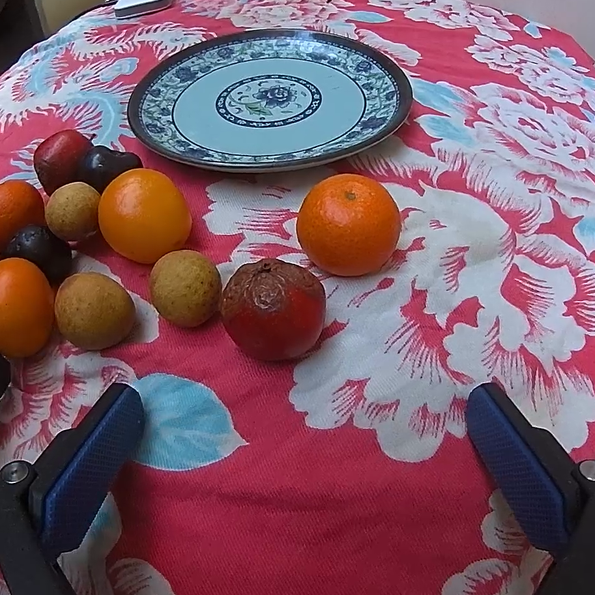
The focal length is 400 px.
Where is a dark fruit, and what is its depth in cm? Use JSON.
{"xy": [274, 303], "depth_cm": 10.5}
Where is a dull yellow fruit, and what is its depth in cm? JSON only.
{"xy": [184, 279], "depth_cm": 11.6}
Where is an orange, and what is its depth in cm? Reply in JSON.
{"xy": [347, 227], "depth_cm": 12.1}
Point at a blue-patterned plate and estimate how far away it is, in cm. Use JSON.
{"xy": [260, 100], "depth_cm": 20.0}
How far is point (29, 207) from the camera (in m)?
0.14
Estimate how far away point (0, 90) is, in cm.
24.8
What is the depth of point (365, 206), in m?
0.12
